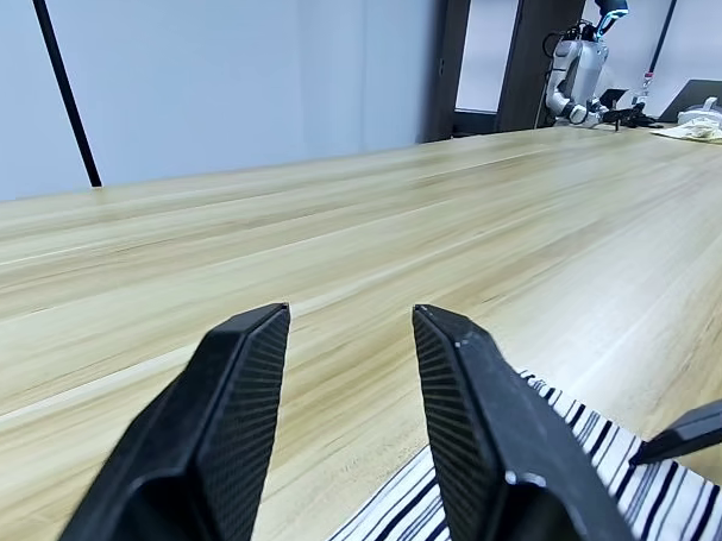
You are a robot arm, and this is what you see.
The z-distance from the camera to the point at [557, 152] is 108.5 centimetres.
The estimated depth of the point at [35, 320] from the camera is 30.9 centimetres.
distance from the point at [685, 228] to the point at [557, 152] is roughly 63.9 centimetres
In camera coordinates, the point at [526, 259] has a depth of 43.0 centimetres.
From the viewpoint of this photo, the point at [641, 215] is 57.0 centimetres away.
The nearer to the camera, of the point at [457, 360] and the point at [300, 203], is the point at [457, 360].
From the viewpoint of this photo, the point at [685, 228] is 52.2 centimetres away.
